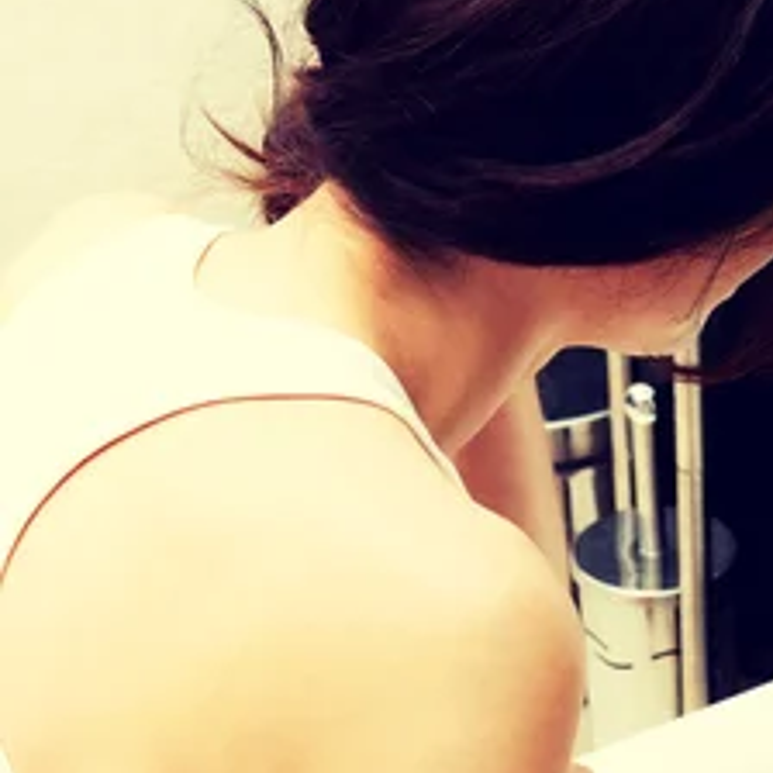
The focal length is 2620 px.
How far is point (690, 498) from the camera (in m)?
1.664
